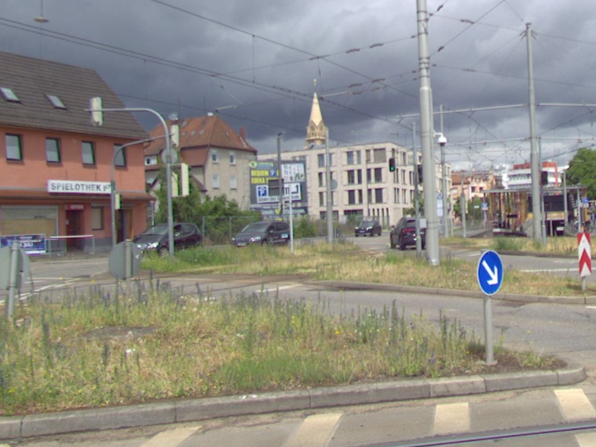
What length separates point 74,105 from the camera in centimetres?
3913

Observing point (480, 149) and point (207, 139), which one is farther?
point (207, 139)

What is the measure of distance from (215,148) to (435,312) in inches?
2816

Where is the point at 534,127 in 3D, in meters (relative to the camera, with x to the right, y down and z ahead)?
(11.11, -4.38, 29.44)

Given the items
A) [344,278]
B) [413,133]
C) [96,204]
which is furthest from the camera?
[96,204]

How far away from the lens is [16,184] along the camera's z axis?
113ft

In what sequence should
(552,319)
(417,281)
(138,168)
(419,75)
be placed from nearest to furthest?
(552,319) < (417,281) < (419,75) < (138,168)

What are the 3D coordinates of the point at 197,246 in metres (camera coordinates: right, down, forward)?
(-3.76, 0.87, 25.93)

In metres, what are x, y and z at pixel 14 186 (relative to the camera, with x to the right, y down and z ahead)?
(-13.82, -1.83, 34.40)

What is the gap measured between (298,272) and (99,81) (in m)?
28.1

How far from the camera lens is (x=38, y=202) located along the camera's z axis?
3459 centimetres

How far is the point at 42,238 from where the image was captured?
106 feet

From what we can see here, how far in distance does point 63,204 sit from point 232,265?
15.8 metres

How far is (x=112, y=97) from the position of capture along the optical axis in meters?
42.7

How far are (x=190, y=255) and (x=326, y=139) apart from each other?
1624 centimetres

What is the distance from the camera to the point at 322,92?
62.8 feet

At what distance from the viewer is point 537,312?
1009 centimetres

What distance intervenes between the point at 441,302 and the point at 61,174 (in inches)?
1155

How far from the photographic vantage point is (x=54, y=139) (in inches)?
1427

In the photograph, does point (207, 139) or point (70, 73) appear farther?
point (207, 139)

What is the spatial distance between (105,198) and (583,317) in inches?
1277

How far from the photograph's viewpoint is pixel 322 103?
751 inches
